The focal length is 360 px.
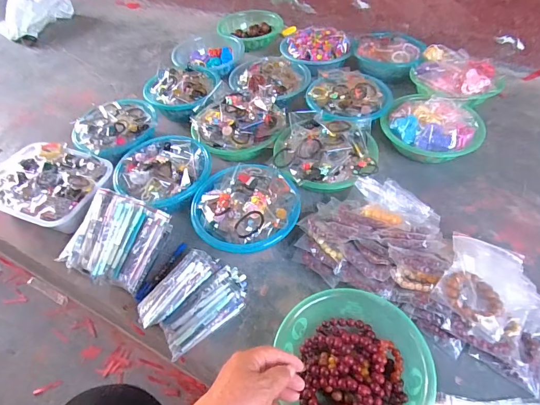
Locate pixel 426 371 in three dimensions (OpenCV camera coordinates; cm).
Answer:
(23.5, 25.4, 55.0)

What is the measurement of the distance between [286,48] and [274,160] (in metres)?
0.541

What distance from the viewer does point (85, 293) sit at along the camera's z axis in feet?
2.496

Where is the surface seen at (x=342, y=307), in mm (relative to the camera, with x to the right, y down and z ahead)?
(131, 188, 654)

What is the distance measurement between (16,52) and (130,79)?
0.558 metres

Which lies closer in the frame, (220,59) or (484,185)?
(484,185)

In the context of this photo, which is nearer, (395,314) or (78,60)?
(395,314)

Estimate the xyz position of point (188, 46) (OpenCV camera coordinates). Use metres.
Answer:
(-0.282, -0.536, 1.254)

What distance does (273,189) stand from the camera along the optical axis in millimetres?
780

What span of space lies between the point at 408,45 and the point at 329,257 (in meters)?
0.810

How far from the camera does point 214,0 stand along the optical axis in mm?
1529

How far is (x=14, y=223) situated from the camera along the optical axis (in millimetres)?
829

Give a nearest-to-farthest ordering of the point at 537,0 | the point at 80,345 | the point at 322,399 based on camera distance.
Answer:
the point at 322,399
the point at 80,345
the point at 537,0

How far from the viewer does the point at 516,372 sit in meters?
0.584

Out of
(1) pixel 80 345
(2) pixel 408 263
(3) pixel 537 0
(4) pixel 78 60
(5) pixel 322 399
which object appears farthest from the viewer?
(4) pixel 78 60

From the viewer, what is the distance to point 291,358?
0.399 m

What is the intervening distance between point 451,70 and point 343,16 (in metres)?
0.497

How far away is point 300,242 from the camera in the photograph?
29.06 inches

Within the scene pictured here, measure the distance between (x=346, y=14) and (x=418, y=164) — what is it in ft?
2.286

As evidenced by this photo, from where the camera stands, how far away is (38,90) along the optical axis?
1.220 m

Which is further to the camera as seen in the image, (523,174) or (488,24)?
(488,24)

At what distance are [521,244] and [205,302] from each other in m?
0.644

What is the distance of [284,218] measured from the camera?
0.733 m
